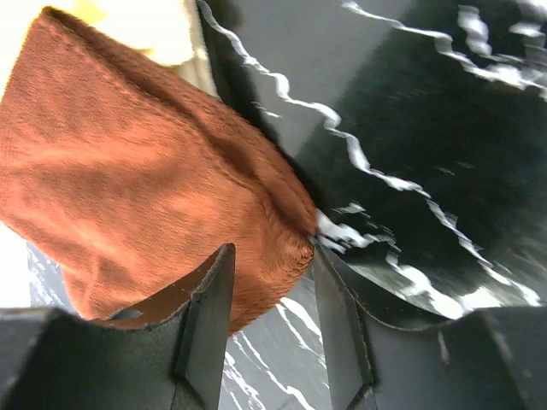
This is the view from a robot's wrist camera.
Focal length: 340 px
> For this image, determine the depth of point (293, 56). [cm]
About 12.0 cm.
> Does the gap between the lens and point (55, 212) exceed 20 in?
No.
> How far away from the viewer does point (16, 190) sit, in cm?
About 17.6 cm.
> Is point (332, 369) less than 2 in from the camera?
No.
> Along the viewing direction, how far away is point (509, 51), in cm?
About 8.5 cm.
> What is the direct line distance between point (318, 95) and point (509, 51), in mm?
About 57 mm.
